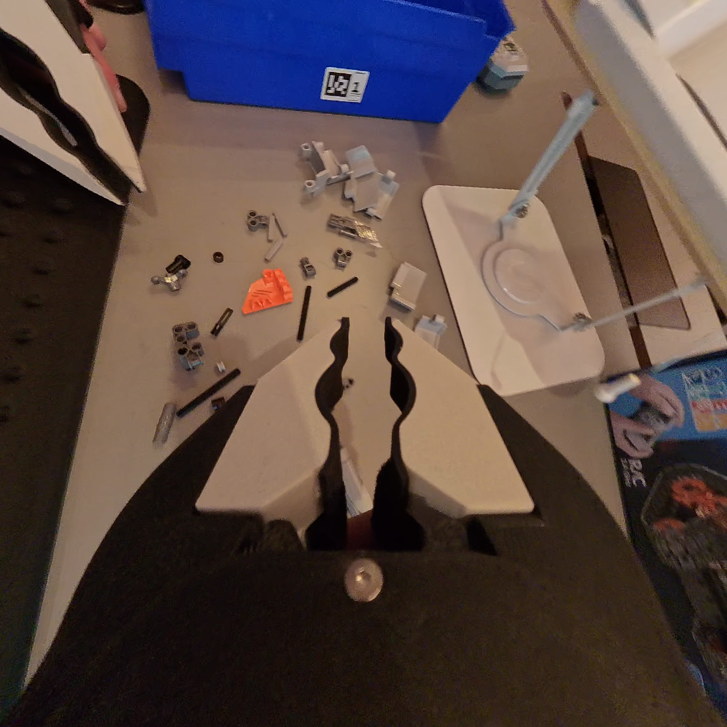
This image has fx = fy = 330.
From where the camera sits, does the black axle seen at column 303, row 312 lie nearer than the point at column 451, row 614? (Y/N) N
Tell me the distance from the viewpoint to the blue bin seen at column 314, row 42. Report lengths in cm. About 25.4 cm from the camera.
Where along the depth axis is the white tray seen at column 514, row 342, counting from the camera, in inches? 12.3 in from the camera.
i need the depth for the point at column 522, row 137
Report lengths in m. It's about 0.411 m away.
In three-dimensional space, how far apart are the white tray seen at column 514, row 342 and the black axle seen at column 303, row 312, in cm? Roughly 20.1 cm.
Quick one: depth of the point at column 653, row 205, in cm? I'd say 46.1 cm.
